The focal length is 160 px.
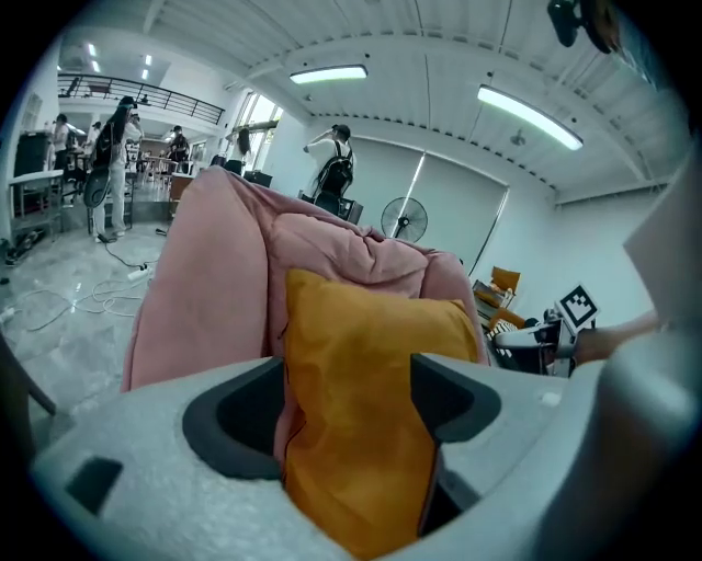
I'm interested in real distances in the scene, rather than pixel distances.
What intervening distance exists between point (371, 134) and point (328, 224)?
3876 mm

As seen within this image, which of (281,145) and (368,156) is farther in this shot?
(281,145)

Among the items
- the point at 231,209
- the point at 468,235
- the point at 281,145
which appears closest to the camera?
the point at 231,209

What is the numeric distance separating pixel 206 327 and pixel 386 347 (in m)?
0.201

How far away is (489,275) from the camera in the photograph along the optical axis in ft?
8.705

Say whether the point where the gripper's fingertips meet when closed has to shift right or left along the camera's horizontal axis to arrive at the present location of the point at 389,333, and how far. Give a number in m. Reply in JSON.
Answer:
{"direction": "right", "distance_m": 0.043}

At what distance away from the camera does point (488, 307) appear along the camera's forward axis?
92.78 inches

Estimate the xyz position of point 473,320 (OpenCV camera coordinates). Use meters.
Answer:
(0.317, 0.115, 0.362)

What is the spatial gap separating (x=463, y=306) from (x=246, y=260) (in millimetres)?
457

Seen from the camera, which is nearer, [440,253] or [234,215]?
[234,215]

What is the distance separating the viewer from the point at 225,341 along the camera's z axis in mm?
146

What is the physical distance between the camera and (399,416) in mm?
159

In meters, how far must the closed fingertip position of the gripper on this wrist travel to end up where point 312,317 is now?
0.110

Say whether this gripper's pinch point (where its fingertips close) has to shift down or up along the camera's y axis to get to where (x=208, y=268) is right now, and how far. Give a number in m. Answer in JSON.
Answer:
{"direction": "up", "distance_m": 0.061}

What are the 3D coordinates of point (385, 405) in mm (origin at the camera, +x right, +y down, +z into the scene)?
(41, 151, 161)

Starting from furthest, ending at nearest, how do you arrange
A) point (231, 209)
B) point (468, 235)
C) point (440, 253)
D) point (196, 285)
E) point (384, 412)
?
point (468, 235) → point (440, 253) → point (231, 209) → point (384, 412) → point (196, 285)

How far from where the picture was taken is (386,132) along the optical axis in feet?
8.884

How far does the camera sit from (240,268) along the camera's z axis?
0.182m

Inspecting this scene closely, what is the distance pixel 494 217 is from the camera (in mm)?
2461

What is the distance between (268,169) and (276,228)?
5235 millimetres

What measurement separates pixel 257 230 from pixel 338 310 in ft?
0.535

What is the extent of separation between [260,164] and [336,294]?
607.5 centimetres

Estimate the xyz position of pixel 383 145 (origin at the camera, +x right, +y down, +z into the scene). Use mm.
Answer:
(710, -2783, 2944)

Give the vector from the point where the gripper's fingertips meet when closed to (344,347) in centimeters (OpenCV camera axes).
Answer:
(-1.4, 3.0, 7.3)

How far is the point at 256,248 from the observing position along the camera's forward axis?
0.210 m

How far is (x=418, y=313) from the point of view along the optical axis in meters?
0.239

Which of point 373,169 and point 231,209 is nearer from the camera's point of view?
point 231,209
